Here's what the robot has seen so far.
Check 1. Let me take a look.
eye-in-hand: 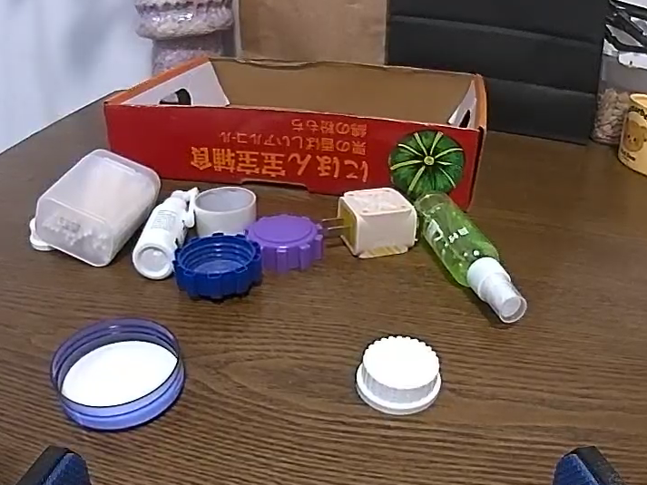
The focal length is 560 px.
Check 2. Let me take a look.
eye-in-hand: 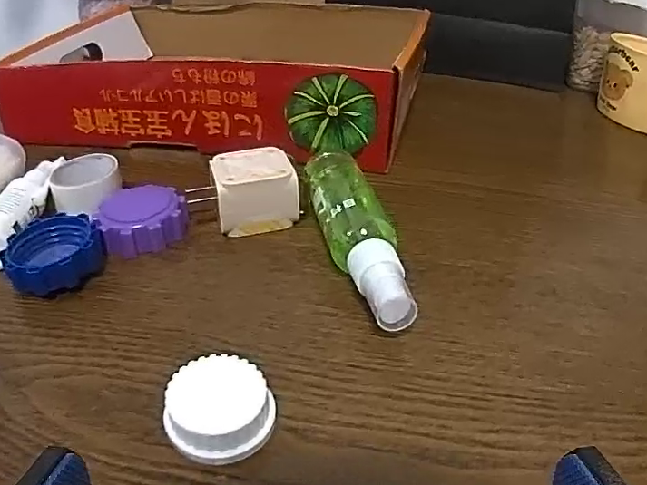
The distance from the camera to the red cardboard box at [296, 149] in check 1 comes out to 43 cm.
